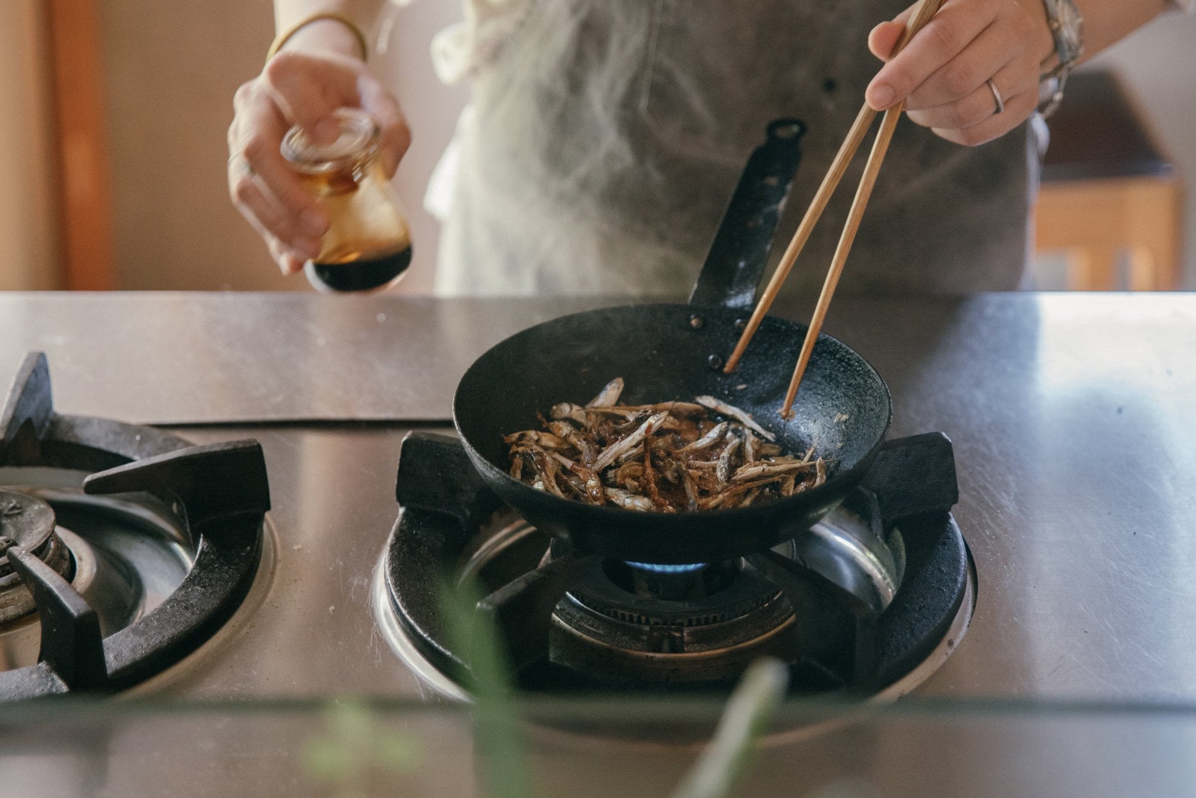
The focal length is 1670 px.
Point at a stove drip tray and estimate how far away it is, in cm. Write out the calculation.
Pixel: (685, 610)
Edge pixels: (388, 586), (967, 590)
Apparent size = sqrt((967 - 388)**2 + (590 - 586)**2) = 579 px
True size ~ 25.7 cm
Depth = focal length * true size / apparent size = 1670 * 25.7 / 579 = 74.1 cm
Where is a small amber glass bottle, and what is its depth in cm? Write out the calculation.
Pixel: (351, 208)
Edge pixels: (332, 115), (373, 289)
Apparent size = sqrt((373 - 332)**2 + (289 - 115)**2) = 179 px
True size ~ 9.4 cm
Depth = focal length * true size / apparent size = 1670 * 9.4 / 179 = 87.7 cm
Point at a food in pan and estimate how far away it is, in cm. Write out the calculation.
Pixel: (659, 456)
Edge pixels: (506, 442), (826, 466)
Apparent size = sqrt((826 - 506)**2 + (466 - 442)**2) = 321 px
True size ~ 15.5 cm
Depth = focal length * true size / apparent size = 1670 * 15.5 / 321 = 80.6 cm
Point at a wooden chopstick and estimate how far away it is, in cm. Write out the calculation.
Pixel: (843, 248)
Edge pixels: (781, 416), (898, 103)
Apparent size = sqrt((898 - 781)**2 + (416 - 103)**2) = 334 px
True size ~ 15.7 cm
Depth = focal length * true size / apparent size = 1670 * 15.7 / 334 = 78.5 cm
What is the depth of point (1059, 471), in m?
0.846
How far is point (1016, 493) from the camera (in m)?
0.828
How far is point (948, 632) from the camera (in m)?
0.720
